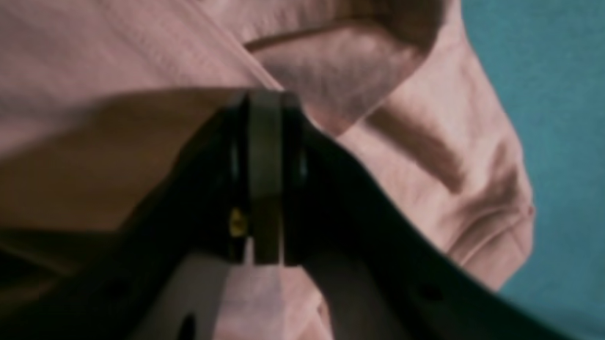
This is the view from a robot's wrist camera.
Measure the surface at (x=603, y=128) to the surface at (x=352, y=48), straight line. (Unit: meters) A rough figure will do.
0.12 m
what is the distance from camera to the surface at (x=521, y=163) minus the distance to the surface at (x=275, y=20)
(Unit: meters) A rough figure will do.
0.05 m
How far back from the lens is the surface at (x=352, y=48) (meters)? A rough figure will do.
0.11 m
